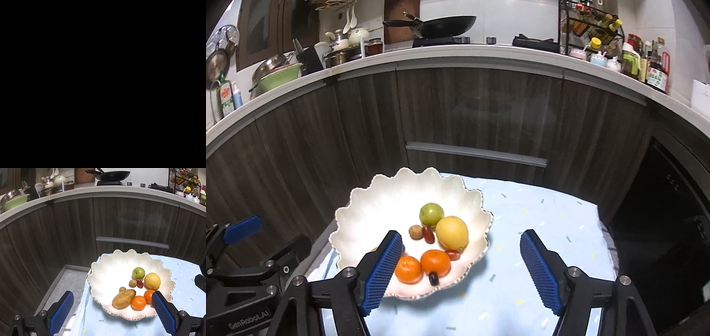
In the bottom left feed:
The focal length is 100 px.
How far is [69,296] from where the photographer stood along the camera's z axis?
0.094m

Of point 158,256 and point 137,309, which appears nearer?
point 137,309

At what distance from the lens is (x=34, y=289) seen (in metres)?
0.627

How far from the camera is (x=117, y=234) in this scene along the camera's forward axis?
0.756 metres

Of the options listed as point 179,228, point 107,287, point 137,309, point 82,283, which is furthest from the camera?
point 82,283

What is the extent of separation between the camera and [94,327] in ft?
0.750

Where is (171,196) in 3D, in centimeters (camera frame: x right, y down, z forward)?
(41.0, -36.0, 47.2)

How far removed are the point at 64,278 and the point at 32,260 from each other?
1.570 ft

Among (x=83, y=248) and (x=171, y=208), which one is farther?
(x=83, y=248)

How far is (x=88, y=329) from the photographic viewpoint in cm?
22.2

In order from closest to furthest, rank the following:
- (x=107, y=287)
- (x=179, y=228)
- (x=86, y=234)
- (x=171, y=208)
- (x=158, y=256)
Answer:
(x=107, y=287)
(x=158, y=256)
(x=171, y=208)
(x=179, y=228)
(x=86, y=234)

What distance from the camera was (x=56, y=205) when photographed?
28.38 inches

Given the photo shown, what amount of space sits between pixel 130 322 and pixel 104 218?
0.649 metres

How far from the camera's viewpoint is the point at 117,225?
71.5 cm

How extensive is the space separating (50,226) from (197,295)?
41.72 inches

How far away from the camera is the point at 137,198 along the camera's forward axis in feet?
1.874

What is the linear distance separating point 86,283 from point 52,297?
71.1 centimetres

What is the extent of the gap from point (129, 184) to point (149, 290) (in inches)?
27.45

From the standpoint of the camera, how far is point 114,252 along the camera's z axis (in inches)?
16.17

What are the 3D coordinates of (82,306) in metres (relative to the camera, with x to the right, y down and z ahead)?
(-0.065, 0.166, 0.283)

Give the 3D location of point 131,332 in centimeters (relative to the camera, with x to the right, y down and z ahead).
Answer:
(7.4, 21.6, 21.0)

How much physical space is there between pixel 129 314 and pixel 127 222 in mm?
590

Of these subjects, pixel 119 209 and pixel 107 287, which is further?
pixel 119 209
